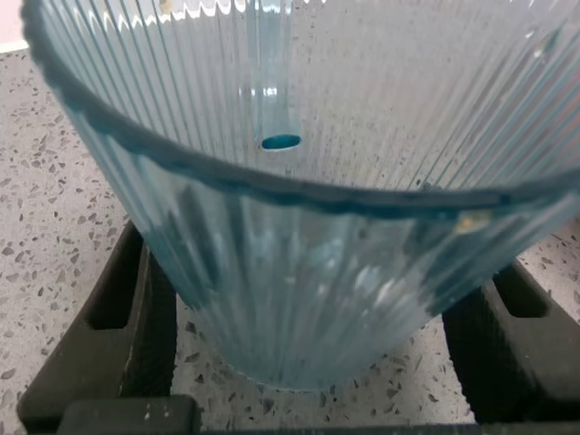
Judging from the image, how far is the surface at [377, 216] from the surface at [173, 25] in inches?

Best guess: 3.3 inches.

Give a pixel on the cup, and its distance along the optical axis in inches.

[314, 278], 2.2 inches

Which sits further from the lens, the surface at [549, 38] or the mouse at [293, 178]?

There isn't a mouse in this view.

